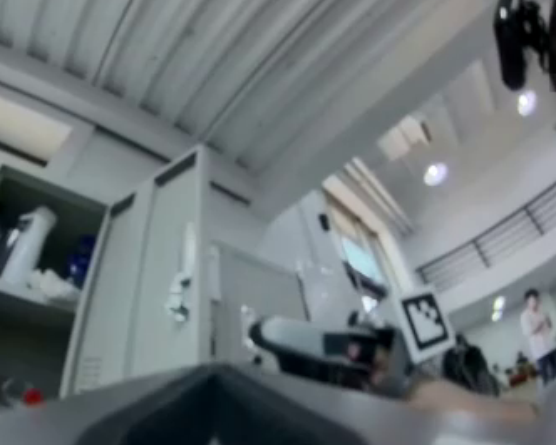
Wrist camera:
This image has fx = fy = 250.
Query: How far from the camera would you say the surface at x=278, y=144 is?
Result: 173.3 cm.
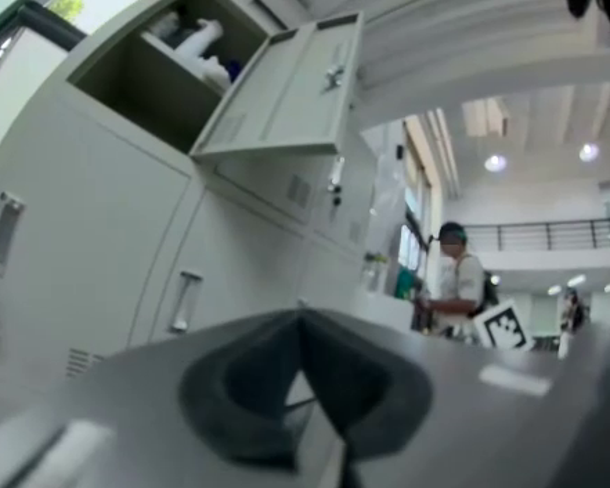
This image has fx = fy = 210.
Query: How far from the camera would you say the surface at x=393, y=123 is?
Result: 233.2 cm.
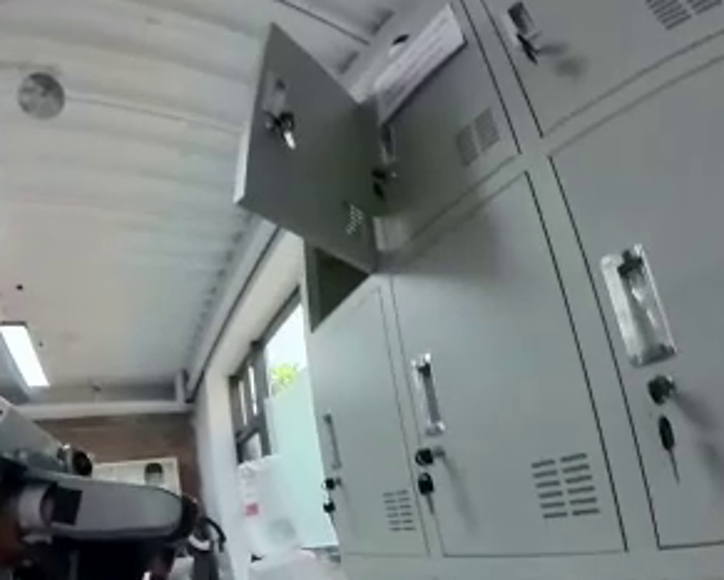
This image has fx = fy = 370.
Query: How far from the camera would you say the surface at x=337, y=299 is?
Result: 90.9 cm.
